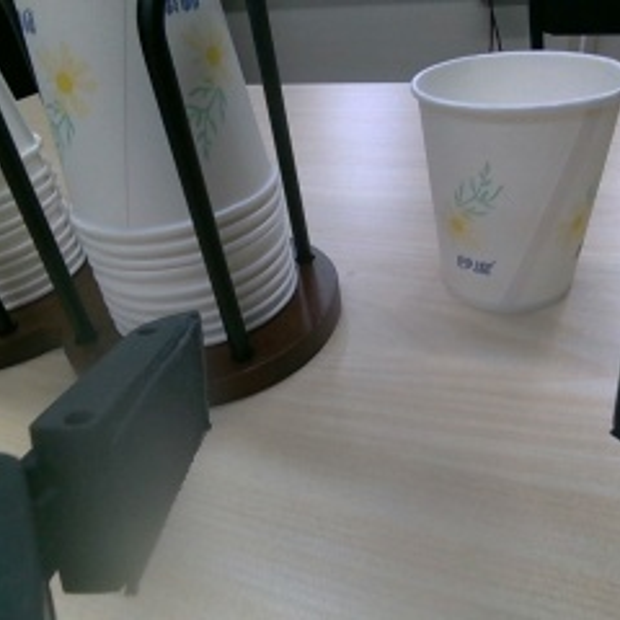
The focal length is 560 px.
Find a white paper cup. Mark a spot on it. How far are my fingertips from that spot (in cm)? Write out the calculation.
Where the fingertips would meet: pixel (405, 342), depth ~ 11.2 cm
White paper cup: pixel (520, 109), depth ~ 16.2 cm
Forward = object depth - fingertip depth = 16.2 - 11.2 = 5.0 cm
Right of the fingertips ~ 3.8 cm
Down from the fingertips ~ -6.4 cm
Total distance = sqrt(forward**2 + right**2 + down**2) = sqrt(5.0**2 + 3.8**2 + (-6.4)**2) = 9.0 cm
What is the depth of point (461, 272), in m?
0.21
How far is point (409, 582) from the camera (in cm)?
13.4
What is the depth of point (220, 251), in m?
0.17
